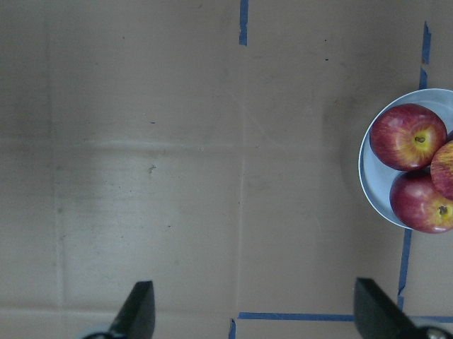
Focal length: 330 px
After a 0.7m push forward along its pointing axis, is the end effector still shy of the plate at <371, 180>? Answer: no
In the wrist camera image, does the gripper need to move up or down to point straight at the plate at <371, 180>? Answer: up
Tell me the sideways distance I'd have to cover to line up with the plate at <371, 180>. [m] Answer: right: 0.174
